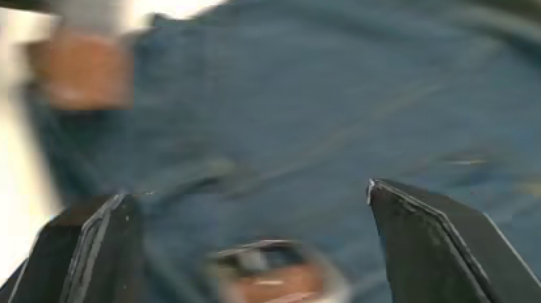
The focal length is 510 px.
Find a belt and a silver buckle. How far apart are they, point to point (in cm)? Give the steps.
Belt: at (280, 291), depth ≈ 18.1 cm
Silver buckle: at (248, 257), depth ≈ 19.6 cm
Difference across the image ≈ 1.4 cm
Depth difference = 19.6 − 18.1 = 1.5 cm
Distance = √(difference across the image² + depth difference²) = √(1.4² + 1.5²) = 2.1 cm
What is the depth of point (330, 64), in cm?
28.8
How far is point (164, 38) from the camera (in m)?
0.306
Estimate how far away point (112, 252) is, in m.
0.072
